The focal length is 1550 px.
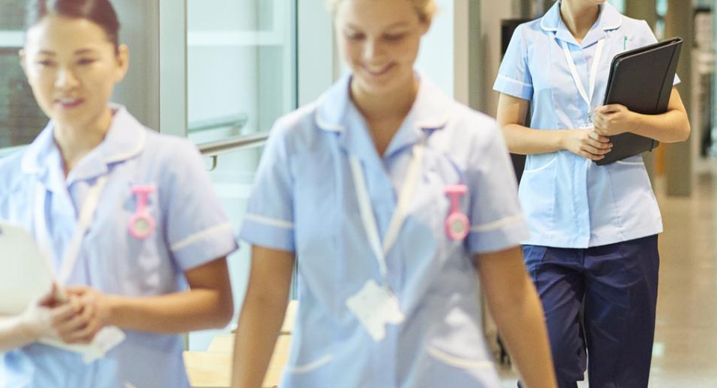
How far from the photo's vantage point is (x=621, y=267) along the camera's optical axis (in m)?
4.32

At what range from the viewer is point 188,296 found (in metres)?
2.34

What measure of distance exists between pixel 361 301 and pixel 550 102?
2173mm

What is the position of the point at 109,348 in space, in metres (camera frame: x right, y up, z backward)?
(-0.36, -0.23, -2.30)

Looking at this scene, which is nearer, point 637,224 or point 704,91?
point 637,224

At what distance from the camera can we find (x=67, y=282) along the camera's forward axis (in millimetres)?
2323

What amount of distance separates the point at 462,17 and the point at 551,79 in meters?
3.08

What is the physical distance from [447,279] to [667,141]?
6.22 ft

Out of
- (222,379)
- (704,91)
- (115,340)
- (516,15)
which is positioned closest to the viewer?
(115,340)

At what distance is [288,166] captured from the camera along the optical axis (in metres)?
2.39

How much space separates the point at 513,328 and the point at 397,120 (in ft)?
1.23

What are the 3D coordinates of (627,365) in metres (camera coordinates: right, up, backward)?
(0.77, -0.49, -4.41)

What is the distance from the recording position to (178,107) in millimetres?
6271

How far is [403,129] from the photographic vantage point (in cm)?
235

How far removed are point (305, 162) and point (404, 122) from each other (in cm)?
16

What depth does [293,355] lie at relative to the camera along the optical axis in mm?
2379

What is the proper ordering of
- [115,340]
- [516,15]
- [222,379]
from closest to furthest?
[115,340], [222,379], [516,15]

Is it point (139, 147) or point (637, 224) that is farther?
point (637, 224)

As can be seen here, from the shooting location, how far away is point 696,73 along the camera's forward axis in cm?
1543

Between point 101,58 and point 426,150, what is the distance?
1.67 feet

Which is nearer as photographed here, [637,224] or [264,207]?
[264,207]

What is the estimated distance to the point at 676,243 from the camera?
1131 cm

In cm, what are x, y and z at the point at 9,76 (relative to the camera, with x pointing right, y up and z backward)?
(-113, 38, -509)
